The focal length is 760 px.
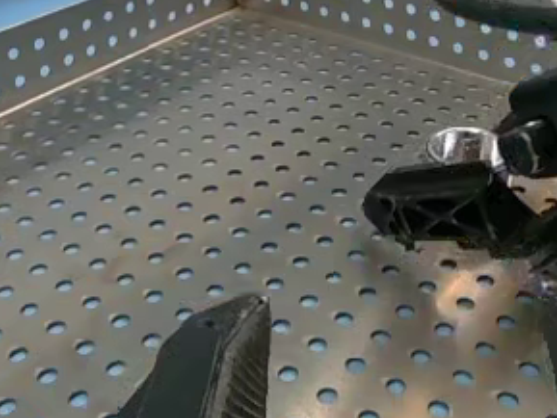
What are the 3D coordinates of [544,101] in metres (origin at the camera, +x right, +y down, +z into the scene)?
(0.083, -0.034, 0.231)

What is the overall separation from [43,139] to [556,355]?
13.41 inches

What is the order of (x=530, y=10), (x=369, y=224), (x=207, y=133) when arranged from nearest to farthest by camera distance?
(x=530, y=10) → (x=369, y=224) → (x=207, y=133)

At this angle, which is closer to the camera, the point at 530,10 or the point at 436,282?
the point at 530,10

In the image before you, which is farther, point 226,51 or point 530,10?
point 226,51

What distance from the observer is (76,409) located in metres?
0.258

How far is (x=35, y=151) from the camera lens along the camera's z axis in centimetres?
39.0

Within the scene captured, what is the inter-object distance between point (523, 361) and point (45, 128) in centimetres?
27.3

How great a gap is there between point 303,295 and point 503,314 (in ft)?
0.256

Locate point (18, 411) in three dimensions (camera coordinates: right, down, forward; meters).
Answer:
(-0.087, 0.068, 0.259)

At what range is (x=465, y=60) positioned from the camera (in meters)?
0.450

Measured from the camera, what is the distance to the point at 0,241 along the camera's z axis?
0.331 meters

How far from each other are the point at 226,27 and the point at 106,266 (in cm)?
24.9

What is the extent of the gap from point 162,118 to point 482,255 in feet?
0.640

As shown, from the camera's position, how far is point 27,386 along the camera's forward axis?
0.268m

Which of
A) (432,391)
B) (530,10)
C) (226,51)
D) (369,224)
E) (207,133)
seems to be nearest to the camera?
(530,10)

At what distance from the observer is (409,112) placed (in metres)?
0.420

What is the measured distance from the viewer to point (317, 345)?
11.12 inches

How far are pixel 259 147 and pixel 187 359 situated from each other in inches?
12.35

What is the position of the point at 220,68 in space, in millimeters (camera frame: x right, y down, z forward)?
(-34, -86, 467)

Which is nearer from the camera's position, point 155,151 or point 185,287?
point 185,287

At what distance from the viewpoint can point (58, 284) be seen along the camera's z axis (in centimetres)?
31.1

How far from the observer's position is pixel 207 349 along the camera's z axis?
8.5cm
